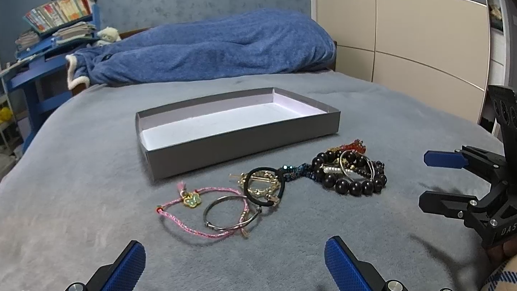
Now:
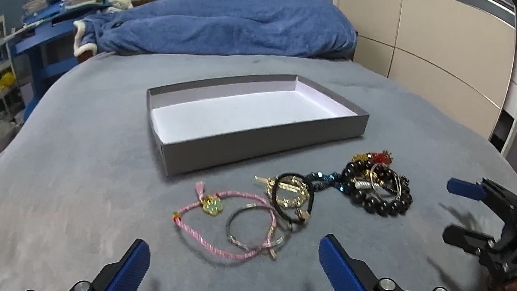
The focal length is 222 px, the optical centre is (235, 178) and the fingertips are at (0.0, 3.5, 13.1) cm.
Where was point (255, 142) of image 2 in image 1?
[232, 146]
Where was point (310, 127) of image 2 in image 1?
[283, 127]
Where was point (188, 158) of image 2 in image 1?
[171, 163]
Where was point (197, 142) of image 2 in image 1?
[178, 147]
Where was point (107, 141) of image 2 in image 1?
[101, 161]
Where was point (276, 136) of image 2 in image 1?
[250, 138]
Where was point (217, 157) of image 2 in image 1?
[198, 162]
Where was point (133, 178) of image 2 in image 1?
[125, 186]
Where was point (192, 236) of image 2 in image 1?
[174, 225]
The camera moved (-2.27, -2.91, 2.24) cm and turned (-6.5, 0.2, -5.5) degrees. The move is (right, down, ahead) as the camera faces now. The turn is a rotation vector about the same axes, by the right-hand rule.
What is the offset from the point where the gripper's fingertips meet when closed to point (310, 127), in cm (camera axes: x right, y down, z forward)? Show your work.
In image 1: (283, 127)
Lens distortion: too large to triangulate
Depth ≈ 23.6 cm
Right of the camera ≈ 8.5 cm
Down from the camera ≈ -5.8 cm
From the fingertips = (right, down, depth) − fingertips = (8.5, -5.8, 23.6) − (0.0, 3.5, 13.1) = (8.5, -9.3, 10.5) cm
Between the fingers? no
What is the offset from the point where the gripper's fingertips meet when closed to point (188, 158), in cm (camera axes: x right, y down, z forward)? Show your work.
In image 1: (171, 163)
Lens distortion: small
Corrected for the turn = (171, 163) rotated by (6.5, -0.2, 5.5) degrees = (172, 131)
Parallax in y = 131 − 158 = -27 px
Pixels from centre = 131 − 178 = -47 px
Depth = (focal length × move down − pixels from centre × move ahead) ÷ parallax = (222 × (-2.91) − (-47) × 2.24) ÷ (-27) = (-646.02 − (-105.28)) ÷ (-27) = -540.74 ÷ (-27) = 20.0 cm
Right of the camera = (x − centre x) × depth ÷ focal length = (188 − 235) × 20.0 ÷ 222 = -4.2 cm
Down from the camera = (y − centre y) × depth ÷ focal length = (158 − 178) × 20.0 ÷ 222 = -1.8 cm
From the fingertips = (right, down, depth) − fingertips = (-4.2, -1.8, 20.0) − (0.0, 3.5, 13.1) = (-4.2, -5.3, 6.9) cm
Between the fingers? no
